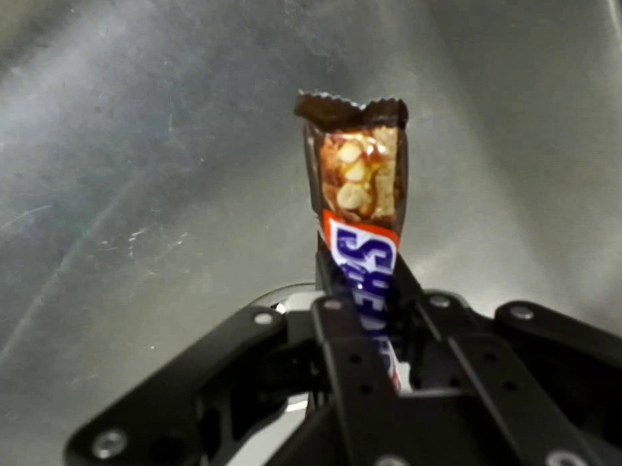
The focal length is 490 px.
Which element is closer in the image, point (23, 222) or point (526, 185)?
point (23, 222)

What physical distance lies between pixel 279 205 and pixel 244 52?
0.087 metres

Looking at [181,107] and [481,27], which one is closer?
[181,107]

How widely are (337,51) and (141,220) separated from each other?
5.23 inches

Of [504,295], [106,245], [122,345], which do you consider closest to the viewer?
[106,245]

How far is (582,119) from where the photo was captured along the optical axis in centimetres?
29.6

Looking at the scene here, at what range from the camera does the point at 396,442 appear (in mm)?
76

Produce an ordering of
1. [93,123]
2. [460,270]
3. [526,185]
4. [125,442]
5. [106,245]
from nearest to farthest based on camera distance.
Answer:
1. [125,442]
2. [93,123]
3. [106,245]
4. [526,185]
5. [460,270]

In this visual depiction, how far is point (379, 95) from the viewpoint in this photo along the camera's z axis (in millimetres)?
262

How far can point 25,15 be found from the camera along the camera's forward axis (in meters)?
0.191

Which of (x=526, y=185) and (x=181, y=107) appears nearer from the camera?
(x=181, y=107)

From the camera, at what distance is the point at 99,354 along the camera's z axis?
284mm

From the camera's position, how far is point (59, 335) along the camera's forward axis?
10.56 inches

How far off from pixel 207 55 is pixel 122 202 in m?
0.085

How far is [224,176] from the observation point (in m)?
0.257

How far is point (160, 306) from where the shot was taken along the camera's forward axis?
0.931ft

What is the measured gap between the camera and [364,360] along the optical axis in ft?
0.320

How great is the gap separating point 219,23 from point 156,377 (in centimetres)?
17.5

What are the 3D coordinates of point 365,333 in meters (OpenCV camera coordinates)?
(0.012, 0.022, 0.109)

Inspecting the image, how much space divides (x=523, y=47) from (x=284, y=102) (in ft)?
0.428

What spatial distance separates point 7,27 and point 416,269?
0.269 m

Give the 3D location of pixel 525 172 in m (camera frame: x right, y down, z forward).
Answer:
(0.132, -0.037, 0.315)

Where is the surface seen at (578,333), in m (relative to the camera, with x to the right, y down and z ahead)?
(0.060, 0.023, 0.117)
